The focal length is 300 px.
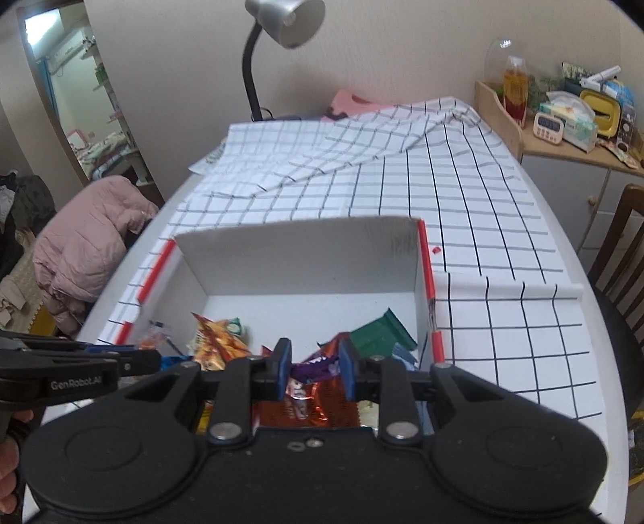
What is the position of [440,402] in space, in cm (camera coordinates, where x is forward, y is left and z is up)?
(7.6, -3.6, -3.7)

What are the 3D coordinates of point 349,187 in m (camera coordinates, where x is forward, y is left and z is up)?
(0.517, -0.059, 0.155)

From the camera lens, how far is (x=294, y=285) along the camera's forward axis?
1.168 ft

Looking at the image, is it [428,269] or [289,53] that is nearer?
[428,269]

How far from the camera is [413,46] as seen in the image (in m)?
0.626

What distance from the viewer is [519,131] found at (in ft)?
1.527

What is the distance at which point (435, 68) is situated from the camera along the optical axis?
659 mm

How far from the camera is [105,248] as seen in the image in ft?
2.534

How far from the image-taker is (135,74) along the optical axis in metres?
0.759

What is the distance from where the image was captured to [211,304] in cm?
38.5

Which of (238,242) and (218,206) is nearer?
(238,242)

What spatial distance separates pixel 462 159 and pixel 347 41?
493mm

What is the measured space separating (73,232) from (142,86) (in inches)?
22.83

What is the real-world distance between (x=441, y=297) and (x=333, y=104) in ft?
2.215

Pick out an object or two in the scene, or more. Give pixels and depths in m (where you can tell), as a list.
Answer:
- purple wrapper [312, 369]
- desk lamp [281, 20]: 0.421 m

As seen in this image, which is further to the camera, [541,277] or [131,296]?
[131,296]

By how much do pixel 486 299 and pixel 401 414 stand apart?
30.5 cm

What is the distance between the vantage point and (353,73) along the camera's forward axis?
728 mm
